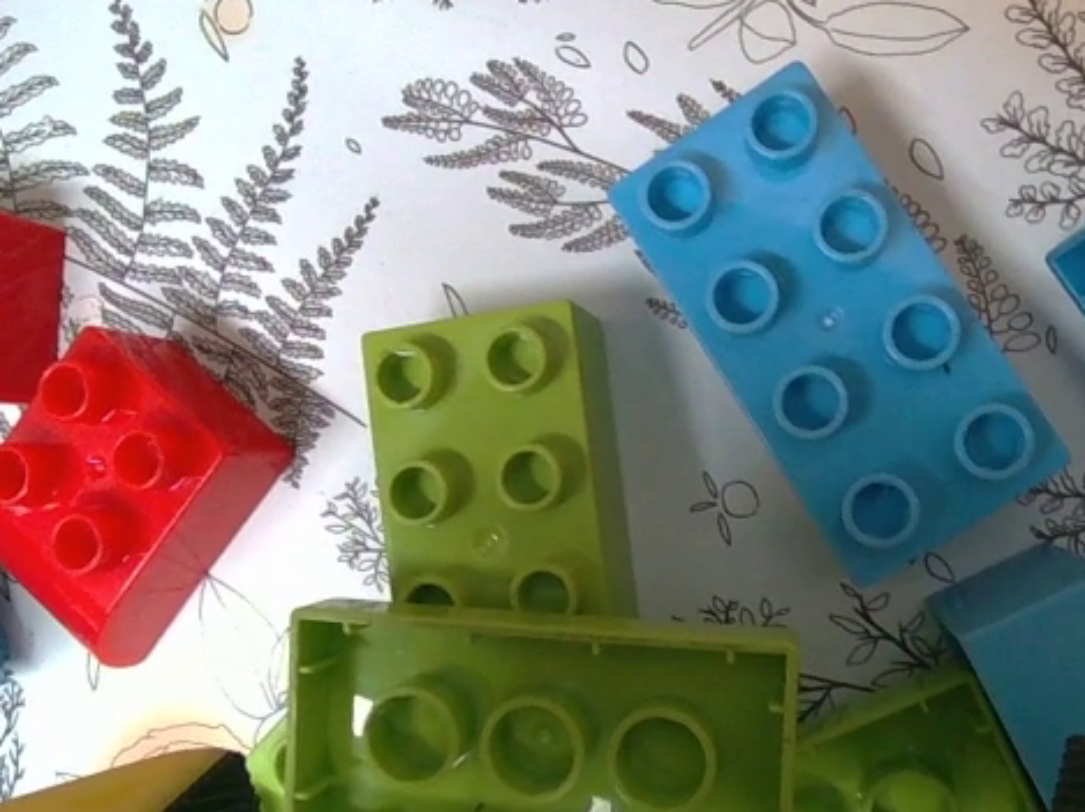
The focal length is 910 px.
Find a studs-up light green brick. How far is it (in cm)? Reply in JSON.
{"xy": [496, 454], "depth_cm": 12.3}
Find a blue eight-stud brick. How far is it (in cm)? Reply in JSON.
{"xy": [836, 362], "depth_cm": 11.6}
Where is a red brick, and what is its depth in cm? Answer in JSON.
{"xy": [119, 489], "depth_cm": 13.6}
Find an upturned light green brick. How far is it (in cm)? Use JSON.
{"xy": [542, 755], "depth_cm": 11.4}
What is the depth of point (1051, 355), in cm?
13.0
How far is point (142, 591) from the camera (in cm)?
13.9
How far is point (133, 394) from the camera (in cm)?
13.5
